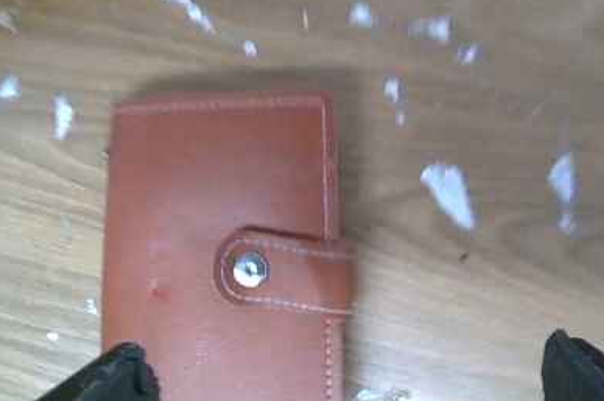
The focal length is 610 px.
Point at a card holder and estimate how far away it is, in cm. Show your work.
Position in the image: (229, 272)
Edge pixels: (105, 260), (354, 271)
Size in pixels = √((354 - 105)² + (271 - 260)²) = 249 px
Actual size ≈ 8.0 cm
Distance = focal length × actual size / size in pixels = 610 × 8.0 / 249 = 19.6 cm
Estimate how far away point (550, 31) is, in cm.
18.7
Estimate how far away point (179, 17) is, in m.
0.208
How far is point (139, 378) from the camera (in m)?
0.092
